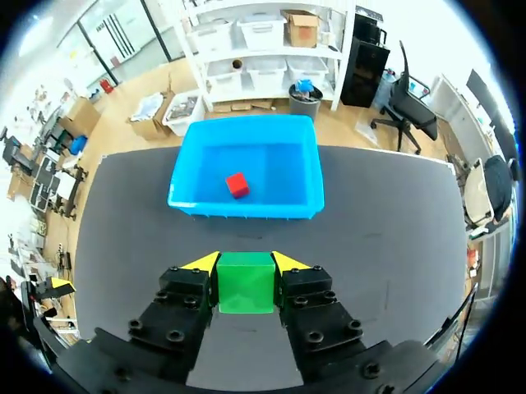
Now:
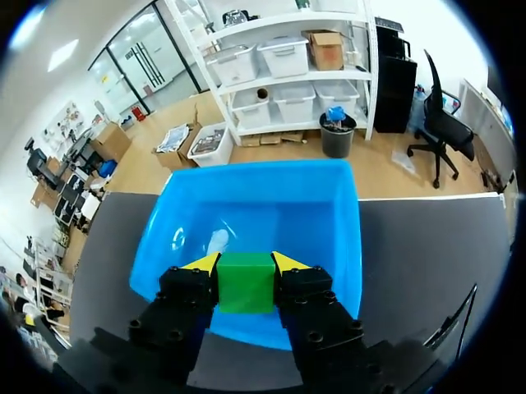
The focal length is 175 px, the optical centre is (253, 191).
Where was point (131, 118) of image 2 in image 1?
[98, 91]
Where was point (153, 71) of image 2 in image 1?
[123, 41]
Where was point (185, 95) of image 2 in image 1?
[154, 64]
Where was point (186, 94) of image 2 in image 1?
[156, 63]
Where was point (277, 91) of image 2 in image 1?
[251, 62]
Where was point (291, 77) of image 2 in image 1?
[266, 51]
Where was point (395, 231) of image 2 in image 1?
[343, 165]
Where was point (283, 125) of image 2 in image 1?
[254, 93]
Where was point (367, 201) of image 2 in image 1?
[327, 146]
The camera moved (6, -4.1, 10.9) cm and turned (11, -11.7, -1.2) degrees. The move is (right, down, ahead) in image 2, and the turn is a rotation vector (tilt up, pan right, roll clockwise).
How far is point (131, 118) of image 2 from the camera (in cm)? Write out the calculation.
Match in image 1: (98, 91)
Lens distortion: too large to triangulate
Depth ~ 316.8 cm
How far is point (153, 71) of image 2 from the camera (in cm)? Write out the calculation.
Match in image 1: (123, 41)
Lens distortion: too large to triangulate
Depth ~ 241.0 cm
